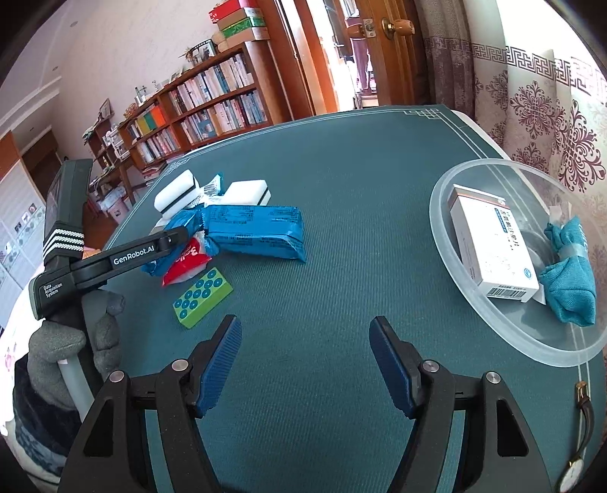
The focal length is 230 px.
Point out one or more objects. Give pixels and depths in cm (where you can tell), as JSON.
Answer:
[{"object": "clear plastic bowl", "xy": [474, 303]}, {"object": "wristwatch", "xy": [572, 473]}, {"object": "white medicine box", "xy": [493, 246], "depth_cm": 12.8}, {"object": "teal rolled cloth", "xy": [569, 273]}]

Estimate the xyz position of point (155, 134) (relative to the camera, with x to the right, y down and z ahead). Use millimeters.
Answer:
(-1255, -1033, 1467)

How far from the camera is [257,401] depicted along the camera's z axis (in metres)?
0.140

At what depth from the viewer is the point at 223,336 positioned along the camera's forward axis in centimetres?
9.3

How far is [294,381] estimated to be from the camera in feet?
0.473

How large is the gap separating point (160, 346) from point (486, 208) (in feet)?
1.082

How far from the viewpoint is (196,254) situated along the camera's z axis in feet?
0.733

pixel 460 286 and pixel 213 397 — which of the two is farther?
pixel 460 286

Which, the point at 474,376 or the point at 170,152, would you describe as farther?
the point at 170,152

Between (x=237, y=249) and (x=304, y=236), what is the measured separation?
0.222ft

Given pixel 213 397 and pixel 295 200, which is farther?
pixel 295 200

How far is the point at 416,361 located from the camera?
0.237 feet

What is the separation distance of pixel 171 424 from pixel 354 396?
11.6 cm

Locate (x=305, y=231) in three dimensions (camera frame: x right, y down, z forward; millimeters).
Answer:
(2, -25, 236)

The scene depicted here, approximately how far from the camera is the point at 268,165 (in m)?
0.362

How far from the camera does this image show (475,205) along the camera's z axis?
15.3 centimetres

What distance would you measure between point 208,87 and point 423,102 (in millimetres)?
1224

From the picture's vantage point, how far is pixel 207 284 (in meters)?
0.204
